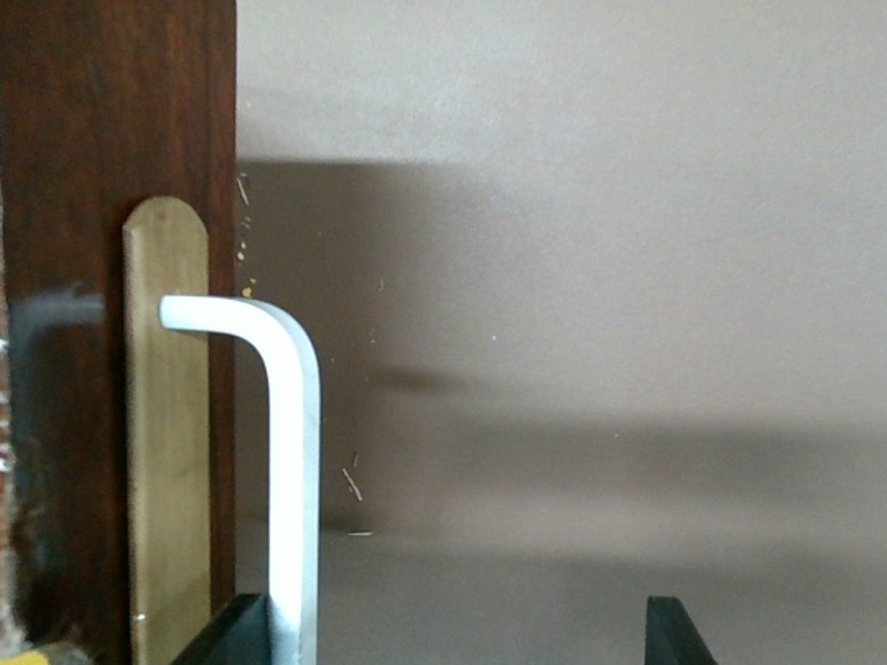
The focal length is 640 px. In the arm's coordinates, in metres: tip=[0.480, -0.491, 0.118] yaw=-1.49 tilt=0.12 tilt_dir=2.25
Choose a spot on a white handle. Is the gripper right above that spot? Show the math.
White handle: pixel (262, 325)
Going straight down, the gripper lands at: (505, 462)
Offset right in the picture ≈ -0.039 m
Offset up in the picture ≈ 0.075 m
Picture right, in the arm's axes = (cos(yaw), sin(yaw)) = (cos(-1.49), sin(-1.49)) = (0.081, -0.997)
Picture up, in the arm's axes = (-sin(yaw), cos(yaw)) = (0.997, 0.081)
Move = offset right · picture right + offset up · picture up = -0.039 · (0.081, -0.997) + 0.075 · (0.997, 0.081) = (0.072, 0.045) m
New position = tip + move = (0.480, -0.491) + (0.072, 0.045) = (0.552, -0.446) m
Distance to move = √(0.072² + 0.045²) = 0.085 m
Lined up (within 0.02 m)? 0.085 ≥ 0.02, so no
